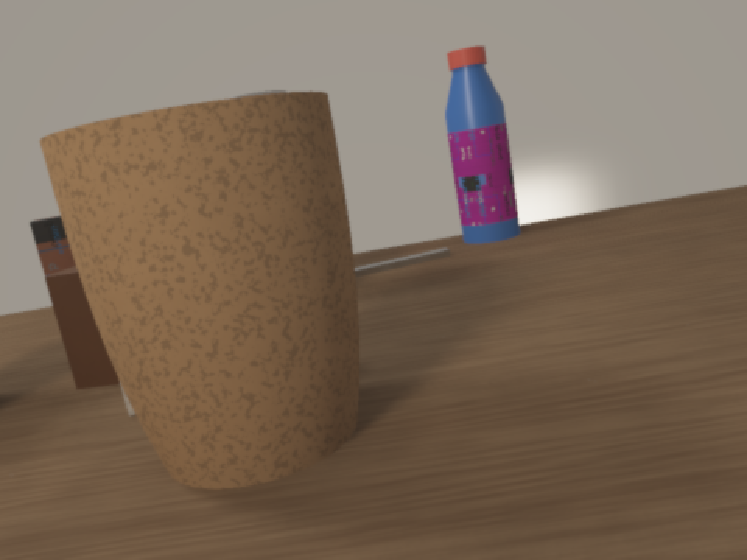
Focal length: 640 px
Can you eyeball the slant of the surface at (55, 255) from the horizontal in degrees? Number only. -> 90
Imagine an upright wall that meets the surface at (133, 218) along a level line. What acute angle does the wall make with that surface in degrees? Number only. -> 1
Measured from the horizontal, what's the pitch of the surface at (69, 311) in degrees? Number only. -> 90
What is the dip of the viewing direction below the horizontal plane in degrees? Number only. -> 12
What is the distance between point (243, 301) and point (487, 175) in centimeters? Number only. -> 36.6
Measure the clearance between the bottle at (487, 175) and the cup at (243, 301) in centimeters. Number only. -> 28.8
